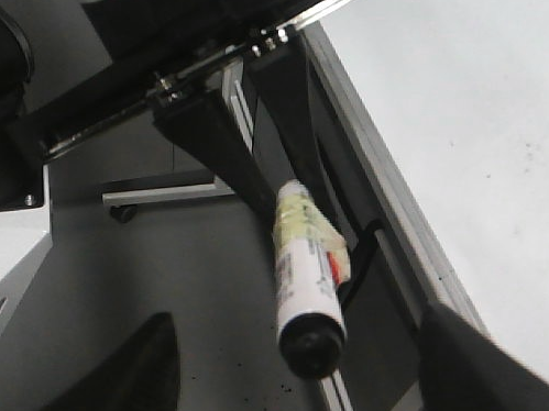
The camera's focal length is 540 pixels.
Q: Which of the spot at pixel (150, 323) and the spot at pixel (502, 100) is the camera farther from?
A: spot at pixel (502, 100)
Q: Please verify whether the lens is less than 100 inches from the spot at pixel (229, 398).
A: yes
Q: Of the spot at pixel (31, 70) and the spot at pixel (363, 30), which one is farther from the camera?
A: spot at pixel (363, 30)
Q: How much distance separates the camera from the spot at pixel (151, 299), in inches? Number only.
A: 51.2
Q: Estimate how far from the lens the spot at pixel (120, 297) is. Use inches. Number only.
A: 51.1
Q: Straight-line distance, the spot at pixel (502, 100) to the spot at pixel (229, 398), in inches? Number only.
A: 38.0
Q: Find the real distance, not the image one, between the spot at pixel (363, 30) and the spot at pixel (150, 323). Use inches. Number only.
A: 17.6
